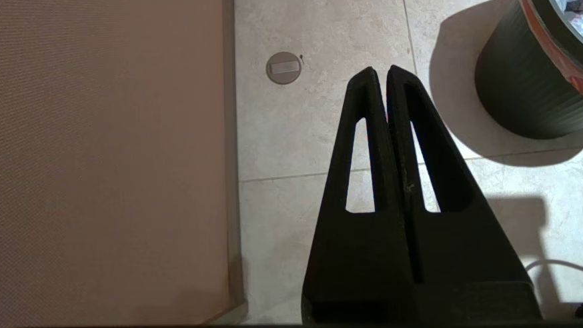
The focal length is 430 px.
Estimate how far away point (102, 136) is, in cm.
32.5
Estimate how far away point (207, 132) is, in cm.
54.2
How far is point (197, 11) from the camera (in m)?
0.552
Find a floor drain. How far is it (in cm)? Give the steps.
Location: (285, 64)
Opposite edges: (266, 68), (301, 68)
Size in pixels = 301 - 266 = 35 px
Actual size ≈ 5.8 cm
Distance = focal length · actual size / size in pixels = 430 · 5.8 / 35 = 71.3 cm
